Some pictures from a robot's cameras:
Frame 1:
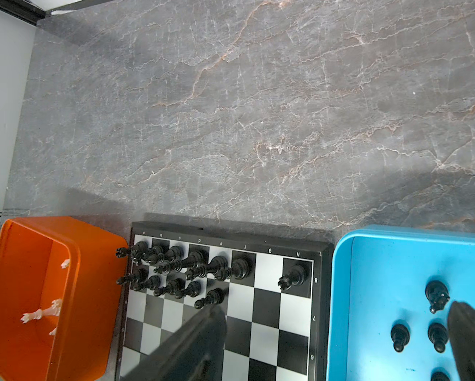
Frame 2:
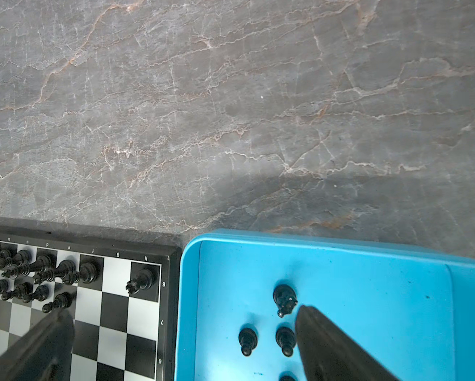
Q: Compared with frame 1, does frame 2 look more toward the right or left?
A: right
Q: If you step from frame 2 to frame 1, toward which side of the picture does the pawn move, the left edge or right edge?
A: right edge
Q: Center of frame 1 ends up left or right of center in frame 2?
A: left
